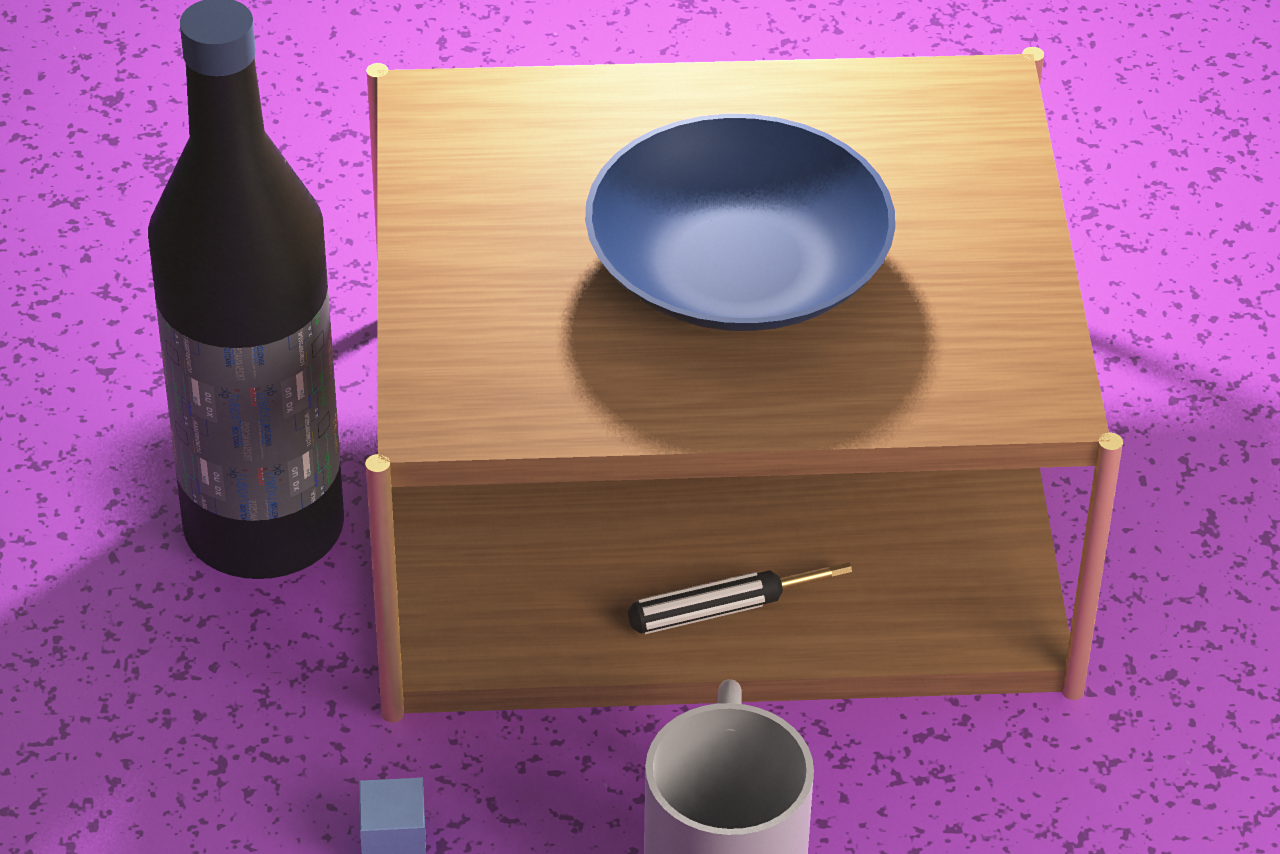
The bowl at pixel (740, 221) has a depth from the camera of 5.2ft.
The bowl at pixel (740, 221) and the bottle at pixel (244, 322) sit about 0.7ft from each other.
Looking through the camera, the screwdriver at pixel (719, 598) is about 5.3ft away.
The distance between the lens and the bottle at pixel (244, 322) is 5.0ft.
